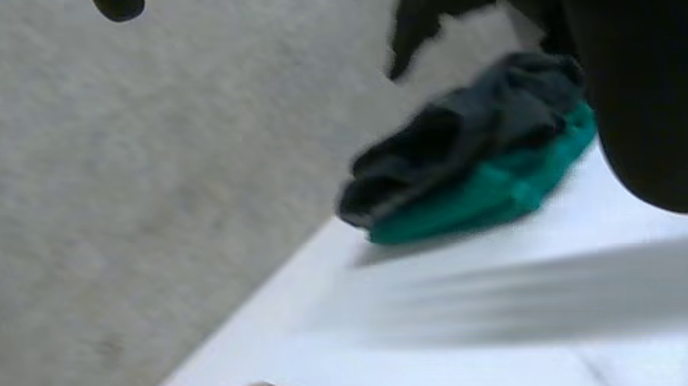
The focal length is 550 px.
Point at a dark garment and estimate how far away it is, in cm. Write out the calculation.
Pixel: (514, 107)
Edges: (434, 100), (473, 165)
Span in the image = √((473 - 434)² + (165 - 100)²) = 76 px
Actual span ≈ 6.7 cm
Distance from the camera = focal length · actual span / span in the image = 550 · 6.7 / 76 = 48.5 cm
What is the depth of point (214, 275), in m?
0.710
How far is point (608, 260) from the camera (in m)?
0.366
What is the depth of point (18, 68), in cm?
62.3
